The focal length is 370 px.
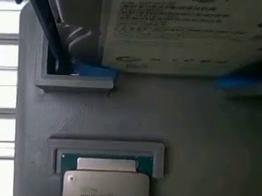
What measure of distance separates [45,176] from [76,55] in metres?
0.074

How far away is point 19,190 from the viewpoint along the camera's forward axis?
0.183 meters

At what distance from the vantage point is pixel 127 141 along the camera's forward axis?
0.600ft

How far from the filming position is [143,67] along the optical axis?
0.170 m

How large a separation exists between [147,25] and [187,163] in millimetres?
108

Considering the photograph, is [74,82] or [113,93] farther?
[113,93]

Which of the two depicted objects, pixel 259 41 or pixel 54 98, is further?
pixel 54 98

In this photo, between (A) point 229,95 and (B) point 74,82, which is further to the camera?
(A) point 229,95

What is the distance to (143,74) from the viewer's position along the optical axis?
0.193 meters

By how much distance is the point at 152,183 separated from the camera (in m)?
0.191

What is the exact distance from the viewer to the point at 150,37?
4.61 inches

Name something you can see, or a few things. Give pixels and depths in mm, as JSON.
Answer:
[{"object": "grey holder", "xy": [158, 160], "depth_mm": 182}]

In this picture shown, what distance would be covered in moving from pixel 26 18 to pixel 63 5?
0.113m

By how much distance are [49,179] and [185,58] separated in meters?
0.093

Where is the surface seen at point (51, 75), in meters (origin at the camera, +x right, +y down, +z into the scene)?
(-0.033, -0.009, 0.151)

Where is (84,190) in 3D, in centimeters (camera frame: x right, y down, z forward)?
(-2.2, 4.5, 17.5)

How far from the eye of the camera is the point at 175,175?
0.632ft

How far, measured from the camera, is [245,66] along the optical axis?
0.525 ft
